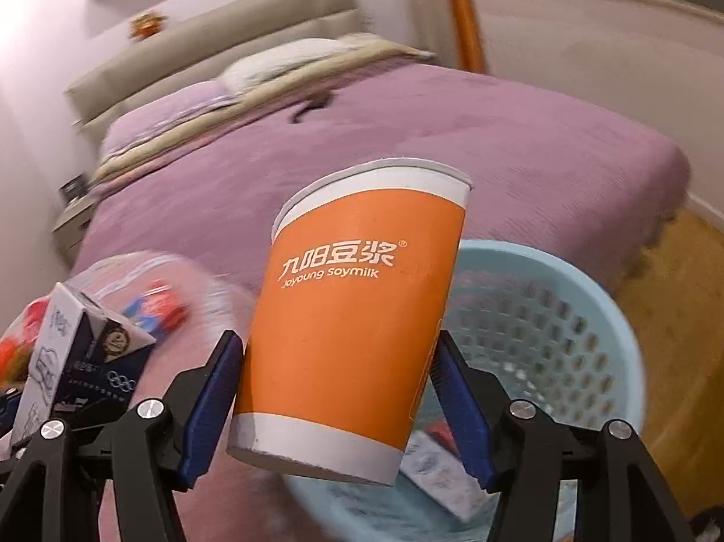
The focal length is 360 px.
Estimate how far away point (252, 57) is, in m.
1.678
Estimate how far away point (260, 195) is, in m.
0.889
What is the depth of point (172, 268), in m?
0.368
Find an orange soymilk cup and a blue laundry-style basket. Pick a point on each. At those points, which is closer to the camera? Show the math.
Orange soymilk cup: pixel (357, 316), depth ≈ 10.9 cm
Blue laundry-style basket: pixel (561, 339), depth ≈ 27.2 cm
Depths: 10.9 < 27.2
Closer: orange soymilk cup
